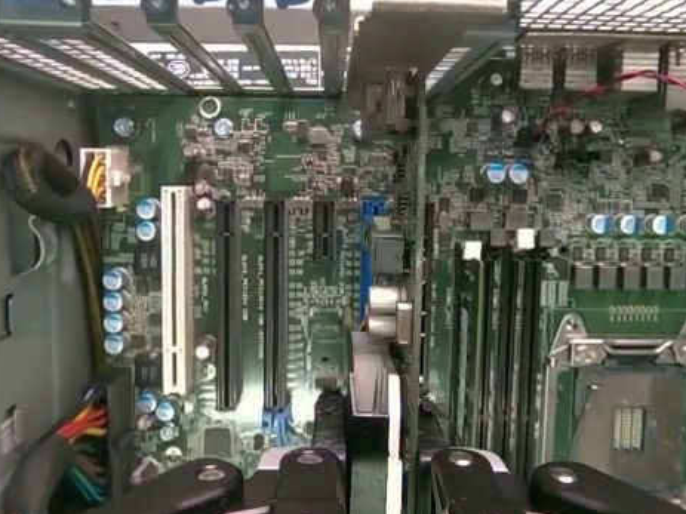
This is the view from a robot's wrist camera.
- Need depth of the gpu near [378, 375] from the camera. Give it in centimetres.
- 13.7cm.
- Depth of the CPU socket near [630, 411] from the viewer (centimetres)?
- 25.9cm.
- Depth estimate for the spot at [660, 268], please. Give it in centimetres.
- 24.6cm.
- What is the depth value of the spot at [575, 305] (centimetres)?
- 25.4cm.
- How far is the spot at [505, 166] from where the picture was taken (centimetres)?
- 24.5cm.
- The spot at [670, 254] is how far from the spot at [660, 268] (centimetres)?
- 1.2cm.
